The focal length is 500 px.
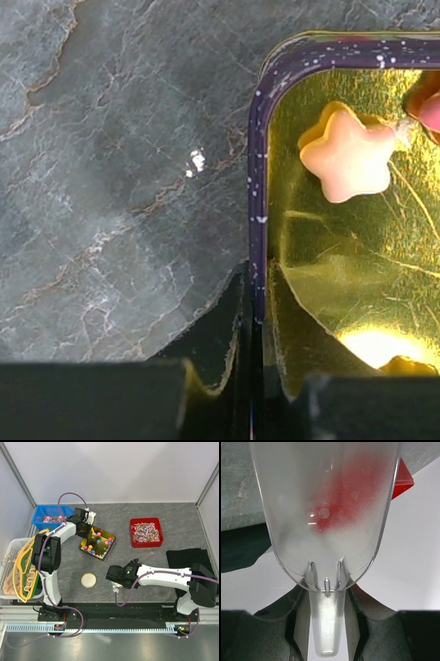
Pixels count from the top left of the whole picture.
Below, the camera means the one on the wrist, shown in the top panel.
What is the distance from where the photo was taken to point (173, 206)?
167 mm

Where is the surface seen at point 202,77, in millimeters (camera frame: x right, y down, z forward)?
(-5, -43, 153)

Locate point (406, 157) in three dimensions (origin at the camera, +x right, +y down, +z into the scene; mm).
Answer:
(53, -18, 138)

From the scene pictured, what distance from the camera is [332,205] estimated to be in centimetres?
14.8

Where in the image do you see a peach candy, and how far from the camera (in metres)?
(348,154), 0.130 metres

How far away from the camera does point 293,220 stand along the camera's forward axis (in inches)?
6.01

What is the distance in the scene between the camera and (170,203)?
0.167 m

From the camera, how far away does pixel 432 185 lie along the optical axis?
0.142m

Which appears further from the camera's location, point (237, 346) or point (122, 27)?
point (122, 27)

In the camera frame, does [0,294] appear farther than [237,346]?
Yes

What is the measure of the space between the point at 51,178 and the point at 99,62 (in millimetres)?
41

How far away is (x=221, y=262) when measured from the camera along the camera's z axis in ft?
0.565

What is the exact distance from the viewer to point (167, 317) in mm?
181

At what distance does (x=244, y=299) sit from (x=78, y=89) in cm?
8.9

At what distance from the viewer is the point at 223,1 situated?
0.146 meters

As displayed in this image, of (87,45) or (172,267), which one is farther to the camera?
(172,267)

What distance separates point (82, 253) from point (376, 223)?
3.86 inches

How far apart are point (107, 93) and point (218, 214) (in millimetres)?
52
